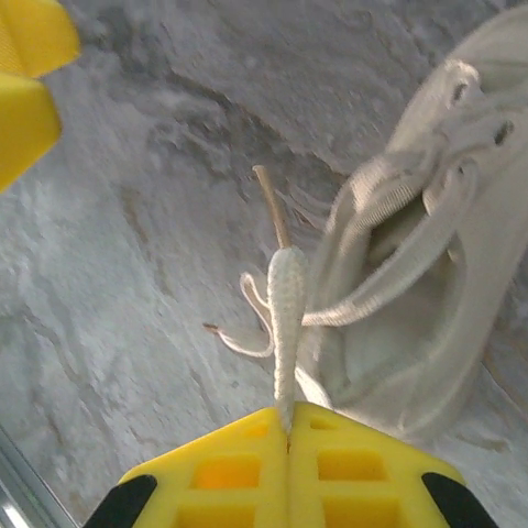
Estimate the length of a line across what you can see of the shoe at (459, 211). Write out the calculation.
Real size ≈ 8.4 cm
Opposite edges: (365, 164), (527, 245)
Apparent size = sqrt((527 - 365)^2 + (245 - 164)^2) = 181 px
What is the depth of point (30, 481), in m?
0.32
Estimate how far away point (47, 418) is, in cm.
33.1
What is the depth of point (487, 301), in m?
0.18
